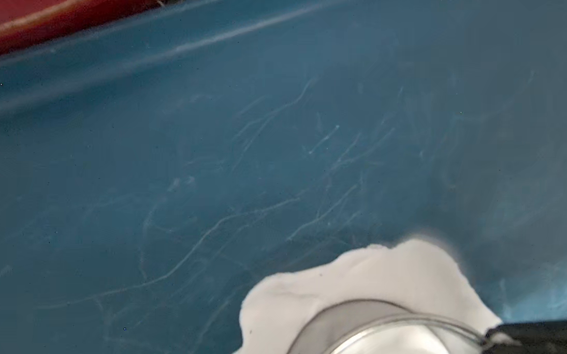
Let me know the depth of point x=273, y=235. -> 10.7 cm
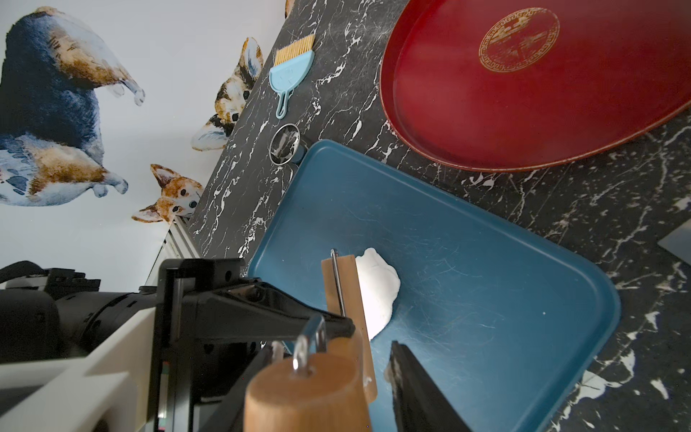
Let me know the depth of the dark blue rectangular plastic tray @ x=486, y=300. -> 23.3 cm
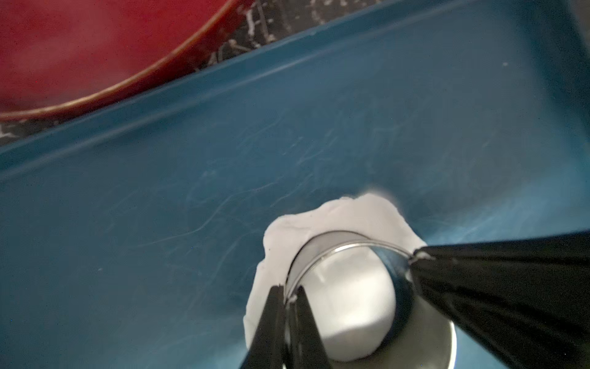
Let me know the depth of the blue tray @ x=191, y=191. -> 10.7 cm
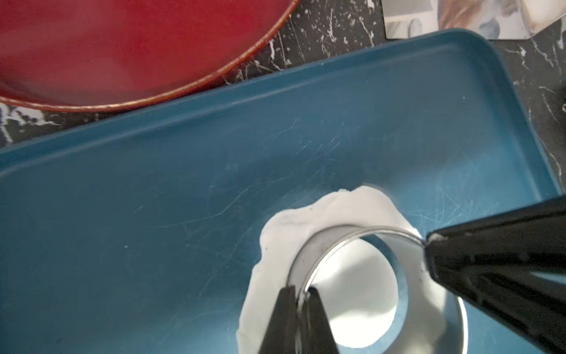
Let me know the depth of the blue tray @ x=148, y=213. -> 16.4 cm
